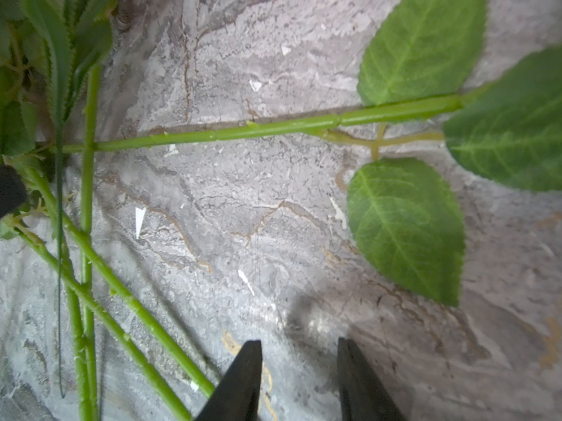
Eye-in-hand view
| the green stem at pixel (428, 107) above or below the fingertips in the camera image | above |
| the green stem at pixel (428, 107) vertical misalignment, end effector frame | 8.2 centimeters up |
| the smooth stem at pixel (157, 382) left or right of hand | left |
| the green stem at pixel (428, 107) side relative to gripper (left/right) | right |
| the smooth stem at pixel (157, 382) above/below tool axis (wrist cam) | 4.1 centimeters down |
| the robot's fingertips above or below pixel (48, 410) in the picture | above |
